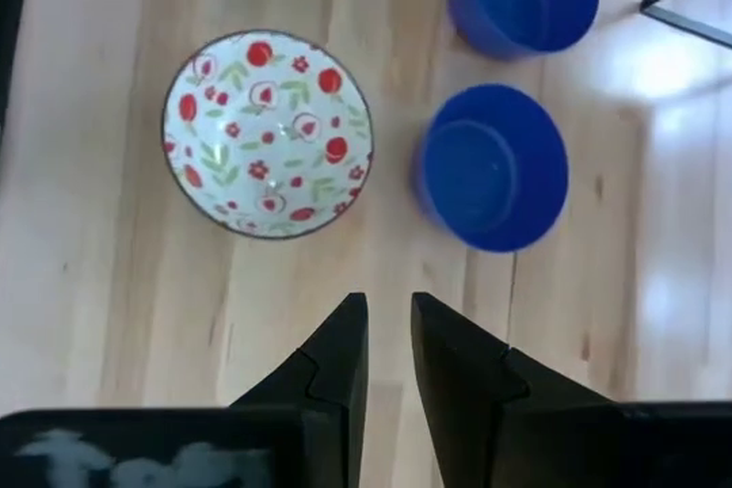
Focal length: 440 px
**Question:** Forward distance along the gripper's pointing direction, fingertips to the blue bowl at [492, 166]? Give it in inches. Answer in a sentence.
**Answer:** In the gripper's forward direction, the gap from the tips to the blue bowl at [492, 166] measures 10.3in.

